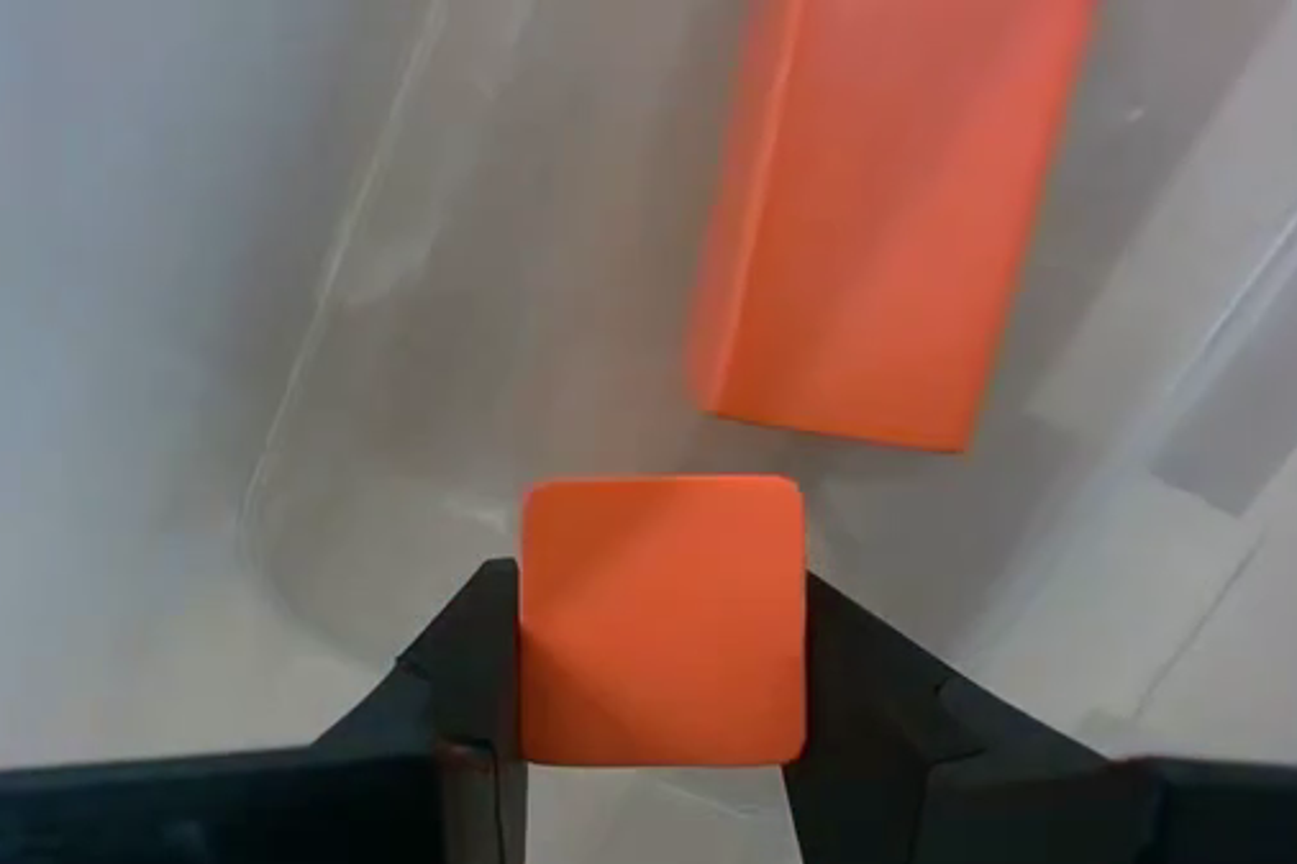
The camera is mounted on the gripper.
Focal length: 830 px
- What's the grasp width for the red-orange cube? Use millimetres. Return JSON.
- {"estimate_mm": 30}
